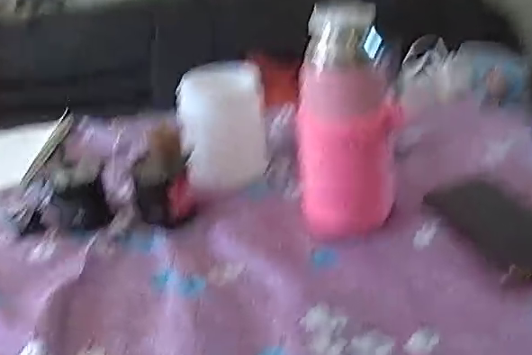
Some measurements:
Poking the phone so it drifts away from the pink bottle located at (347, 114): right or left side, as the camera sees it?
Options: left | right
left

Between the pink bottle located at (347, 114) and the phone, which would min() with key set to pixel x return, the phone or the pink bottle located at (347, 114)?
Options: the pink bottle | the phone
the pink bottle

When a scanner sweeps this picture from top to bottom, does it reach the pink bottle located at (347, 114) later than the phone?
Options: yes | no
no

